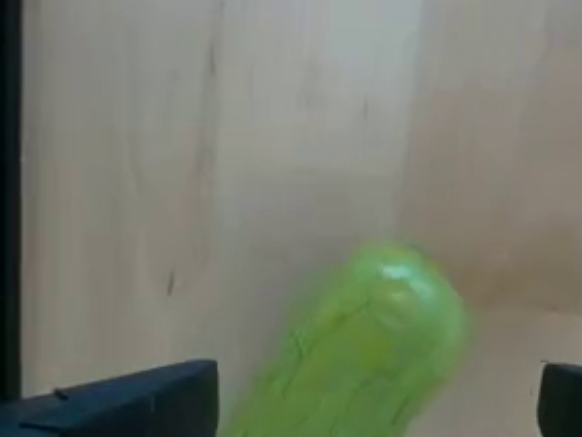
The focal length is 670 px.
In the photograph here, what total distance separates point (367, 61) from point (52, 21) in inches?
3.20

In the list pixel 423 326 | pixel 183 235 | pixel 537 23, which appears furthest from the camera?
pixel 183 235

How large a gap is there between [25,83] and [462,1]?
0.11 meters

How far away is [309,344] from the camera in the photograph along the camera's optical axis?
0.14 meters

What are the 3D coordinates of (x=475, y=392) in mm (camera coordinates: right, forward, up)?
(46, 164, -44)

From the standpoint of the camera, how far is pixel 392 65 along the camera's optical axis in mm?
162

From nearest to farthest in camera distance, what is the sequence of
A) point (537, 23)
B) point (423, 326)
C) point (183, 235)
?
point (423, 326) < point (537, 23) < point (183, 235)

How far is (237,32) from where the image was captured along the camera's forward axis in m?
0.17

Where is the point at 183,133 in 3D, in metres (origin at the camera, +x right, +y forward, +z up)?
(-0.027, 0.174, 0.021)

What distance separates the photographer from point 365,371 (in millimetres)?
136

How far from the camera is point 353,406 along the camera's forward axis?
136mm

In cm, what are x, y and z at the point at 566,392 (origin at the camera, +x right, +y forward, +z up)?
(4.0, 9.3, -2.5)

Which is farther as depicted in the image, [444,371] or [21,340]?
[21,340]

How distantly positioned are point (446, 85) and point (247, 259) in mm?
65

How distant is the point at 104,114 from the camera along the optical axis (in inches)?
6.98

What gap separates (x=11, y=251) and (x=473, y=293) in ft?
0.40

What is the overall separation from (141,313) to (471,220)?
0.291 feet

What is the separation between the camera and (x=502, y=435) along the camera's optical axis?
6.42 inches

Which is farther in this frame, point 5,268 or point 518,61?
point 5,268

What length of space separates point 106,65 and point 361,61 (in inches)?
2.55

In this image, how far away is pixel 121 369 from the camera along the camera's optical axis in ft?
0.59

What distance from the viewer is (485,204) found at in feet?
0.53
